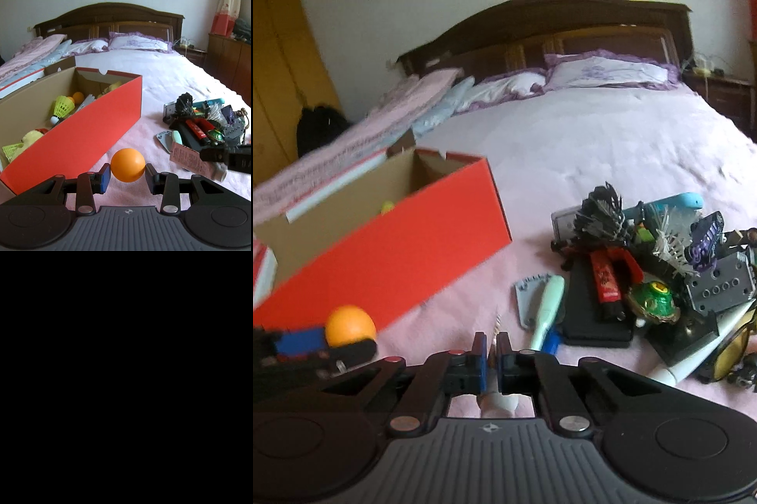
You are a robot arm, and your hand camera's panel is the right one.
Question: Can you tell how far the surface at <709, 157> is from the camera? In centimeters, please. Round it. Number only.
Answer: 47

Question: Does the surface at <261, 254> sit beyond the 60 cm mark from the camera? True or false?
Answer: False.

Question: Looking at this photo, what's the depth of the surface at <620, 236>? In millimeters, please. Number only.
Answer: 279

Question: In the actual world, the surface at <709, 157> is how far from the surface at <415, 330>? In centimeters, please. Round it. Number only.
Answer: 63

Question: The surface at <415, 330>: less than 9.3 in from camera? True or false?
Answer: False.

